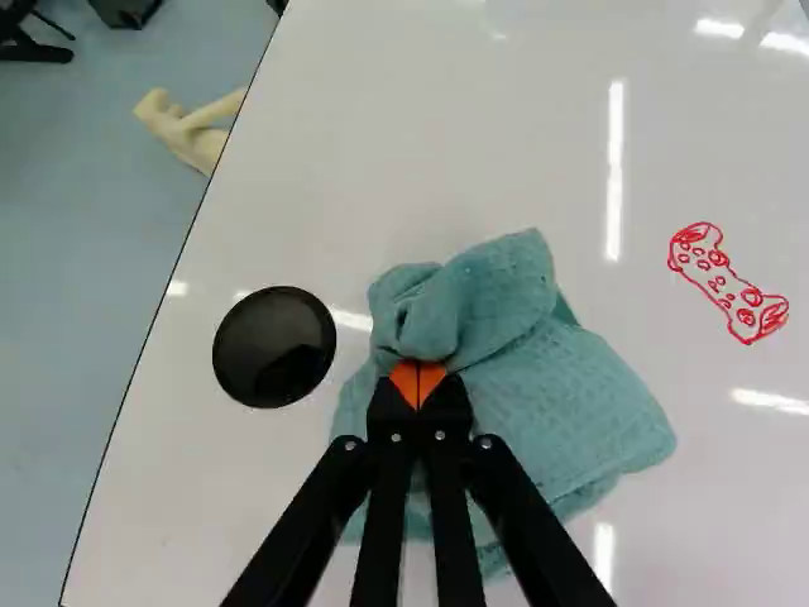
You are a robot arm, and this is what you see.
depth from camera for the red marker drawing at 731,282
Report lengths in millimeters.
It's roughly 226 millimeters from the lens.
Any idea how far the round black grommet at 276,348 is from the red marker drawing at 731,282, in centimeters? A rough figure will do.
The distance is about 35 centimeters.
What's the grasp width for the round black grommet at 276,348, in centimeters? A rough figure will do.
That'd be about 9 centimeters.
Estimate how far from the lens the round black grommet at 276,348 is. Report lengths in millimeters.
Around 218 millimeters.
